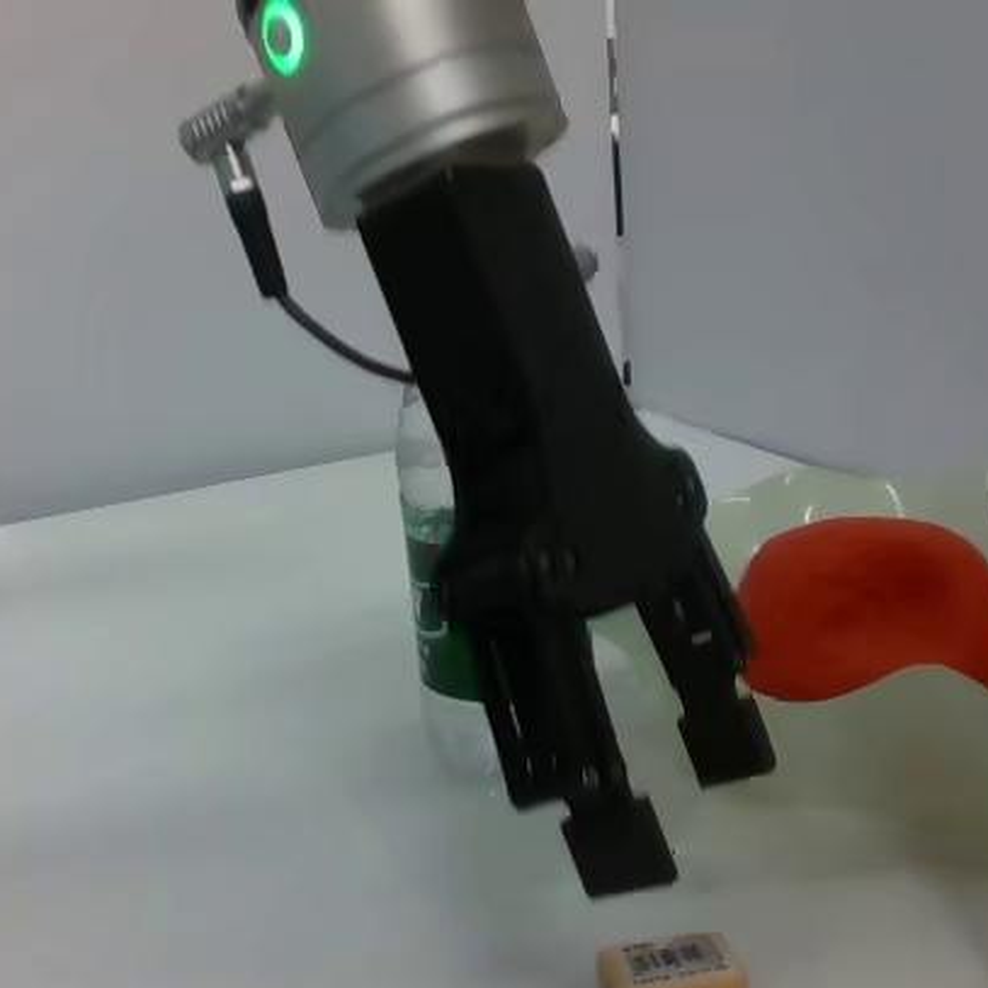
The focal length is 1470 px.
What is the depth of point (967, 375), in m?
0.69
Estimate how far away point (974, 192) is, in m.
0.66
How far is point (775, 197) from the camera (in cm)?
78.5
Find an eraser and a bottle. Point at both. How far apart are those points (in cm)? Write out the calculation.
Eraser: pixel (685, 981), depth ≈ 35.5 cm
Bottle: pixel (447, 661), depth ≈ 47.7 cm
Difference across the image ≈ 9.1 cm
Depth difference = 47.7 - 35.5 = 12.2 cm
Distance = √(difference across the image² + depth difference²) = √(9.1² + 12.2²) = 15.2 cm
